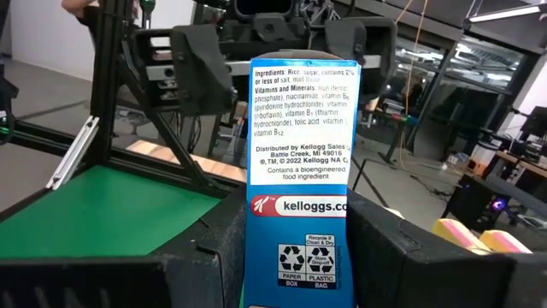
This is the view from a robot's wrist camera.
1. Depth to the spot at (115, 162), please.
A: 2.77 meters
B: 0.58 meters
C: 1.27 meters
B
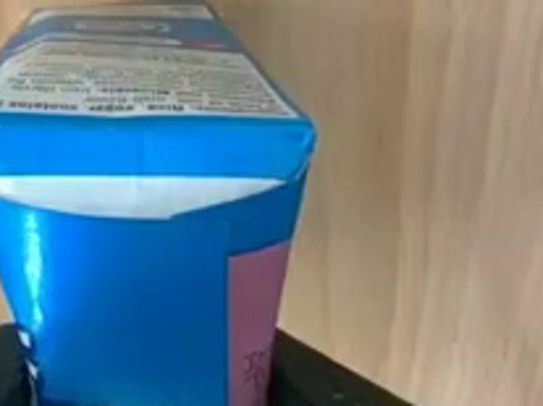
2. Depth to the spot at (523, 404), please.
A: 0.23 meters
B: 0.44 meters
A
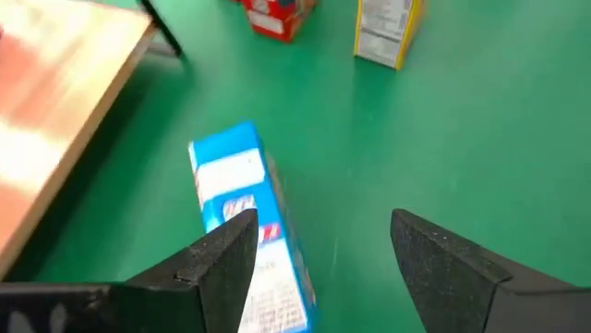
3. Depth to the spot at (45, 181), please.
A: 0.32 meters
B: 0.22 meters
B
